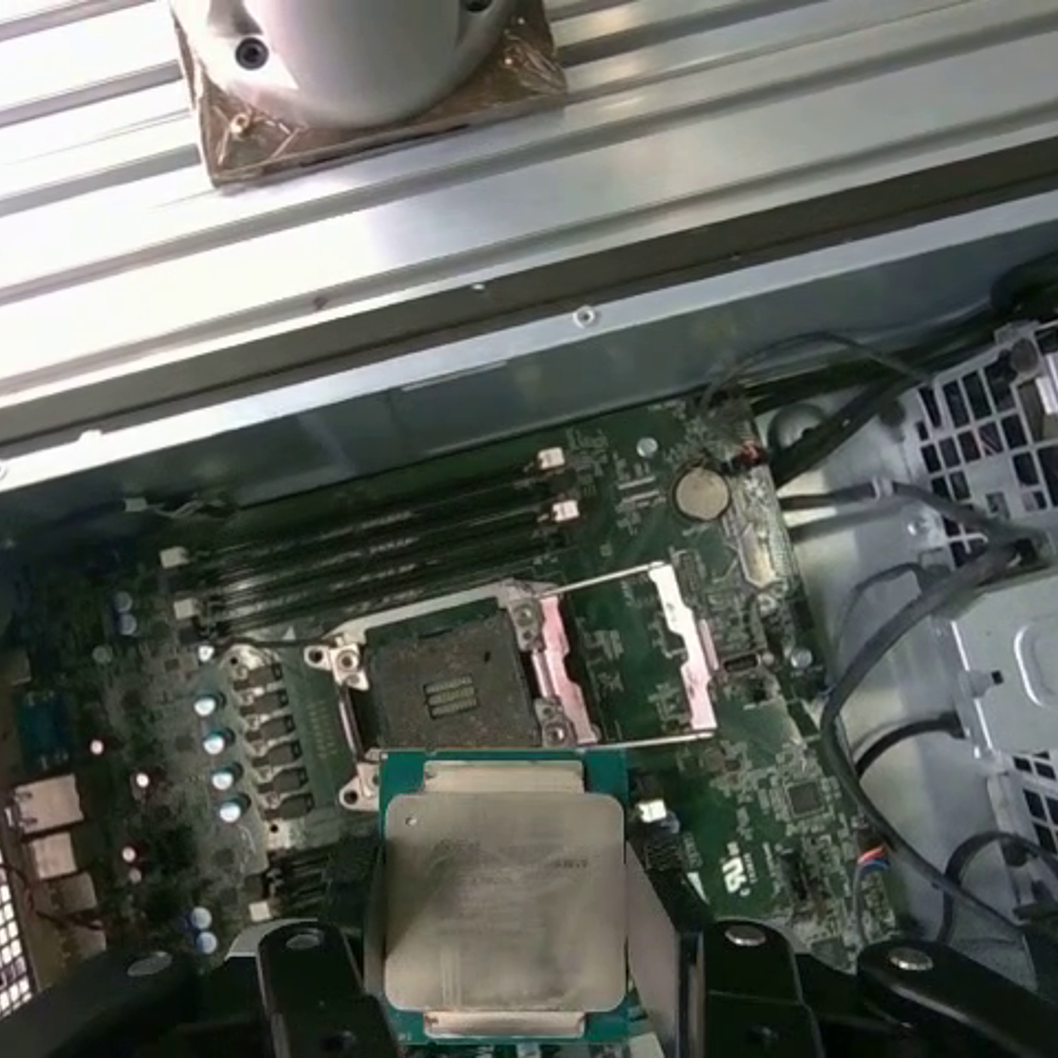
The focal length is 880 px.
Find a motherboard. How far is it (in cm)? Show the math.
Position in the image: (583, 585)
Edge pixels: (20, 837), (820, 669)
Apparent size = √((820 - 20)² + (837 - 669)²) = 817 px
Actual size ≈ 30.2 cm
Depth = focal length · actual size / apparent size = 880 · 30.2 / 817 = 32.5 cm
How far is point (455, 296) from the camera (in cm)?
19.8
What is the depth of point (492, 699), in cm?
33.4
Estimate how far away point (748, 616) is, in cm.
33.8
